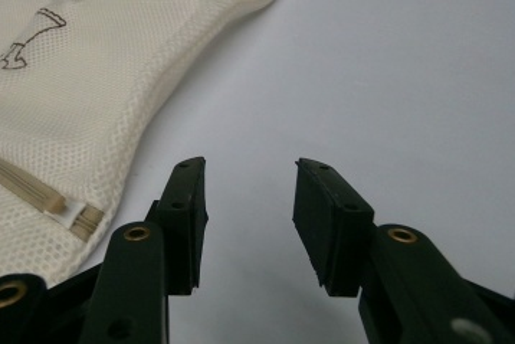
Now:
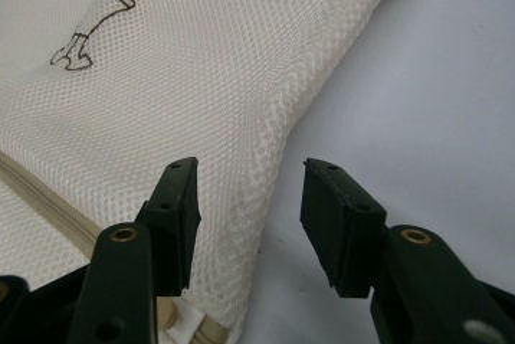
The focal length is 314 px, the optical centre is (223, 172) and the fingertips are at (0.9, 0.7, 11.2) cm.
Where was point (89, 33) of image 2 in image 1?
[26, 43]
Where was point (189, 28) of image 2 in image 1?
[105, 39]
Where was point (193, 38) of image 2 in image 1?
[108, 46]
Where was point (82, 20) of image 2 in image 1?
[20, 34]
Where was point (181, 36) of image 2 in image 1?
[100, 45]
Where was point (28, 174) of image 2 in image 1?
out of view
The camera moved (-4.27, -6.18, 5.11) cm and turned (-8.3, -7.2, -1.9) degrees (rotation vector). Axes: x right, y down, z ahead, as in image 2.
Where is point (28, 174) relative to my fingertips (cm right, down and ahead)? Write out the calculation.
Same point in image 1: out of view, so can't triangulate
Depth ≈ 18.1 cm
Right of the camera ≈ -11.4 cm
Down from the camera ≈ 0.1 cm
From the fingertips = (right, down, depth) - fingertips = (-11.4, 0.1, 18.1) - (0.9, 0.7, 11.2) = (-12.3, -0.6, 6.9) cm
Between the fingers? no
